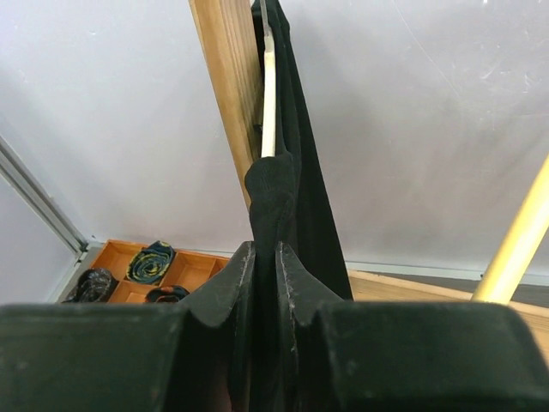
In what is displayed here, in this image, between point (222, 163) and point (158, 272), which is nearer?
point (222, 163)

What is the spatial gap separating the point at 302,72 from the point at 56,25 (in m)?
0.323

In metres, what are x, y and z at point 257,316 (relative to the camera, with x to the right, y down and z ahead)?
(-0.004, 0.036, 0.114)

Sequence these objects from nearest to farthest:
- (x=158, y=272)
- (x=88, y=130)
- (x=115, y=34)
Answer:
(x=115, y=34), (x=88, y=130), (x=158, y=272)

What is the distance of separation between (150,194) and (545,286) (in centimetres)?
74.7

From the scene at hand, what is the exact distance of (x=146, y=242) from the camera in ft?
2.527

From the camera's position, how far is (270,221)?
0.437 feet

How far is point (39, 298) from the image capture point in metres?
0.714

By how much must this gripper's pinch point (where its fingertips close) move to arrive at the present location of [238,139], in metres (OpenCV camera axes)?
(-0.020, -0.068, 0.090)

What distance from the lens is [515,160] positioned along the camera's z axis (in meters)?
0.461

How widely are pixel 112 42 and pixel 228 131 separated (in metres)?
0.309

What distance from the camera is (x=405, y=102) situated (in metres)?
0.430

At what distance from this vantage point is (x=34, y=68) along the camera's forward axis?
0.481m

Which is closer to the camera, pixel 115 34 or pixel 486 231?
pixel 115 34

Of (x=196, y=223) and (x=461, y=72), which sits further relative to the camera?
(x=196, y=223)

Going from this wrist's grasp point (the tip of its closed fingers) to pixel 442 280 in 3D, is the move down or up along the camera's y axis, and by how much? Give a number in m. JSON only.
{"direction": "down", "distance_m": 0.117}

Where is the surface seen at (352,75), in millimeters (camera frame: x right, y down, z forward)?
(103, -167, 417)

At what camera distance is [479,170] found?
1.585ft

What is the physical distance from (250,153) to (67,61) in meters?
0.380

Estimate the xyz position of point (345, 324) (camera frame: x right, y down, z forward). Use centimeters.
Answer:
(0.7, 1.1, 3.3)

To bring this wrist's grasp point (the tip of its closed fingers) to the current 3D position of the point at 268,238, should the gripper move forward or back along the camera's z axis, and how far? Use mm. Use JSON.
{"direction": "back", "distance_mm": 19}

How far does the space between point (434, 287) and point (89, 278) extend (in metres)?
0.631

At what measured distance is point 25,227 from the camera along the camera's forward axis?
2.214 feet

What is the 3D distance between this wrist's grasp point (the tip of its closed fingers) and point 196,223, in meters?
0.553

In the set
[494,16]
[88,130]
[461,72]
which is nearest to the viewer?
[494,16]

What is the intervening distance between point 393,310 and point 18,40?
0.601m

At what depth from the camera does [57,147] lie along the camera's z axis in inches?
23.37
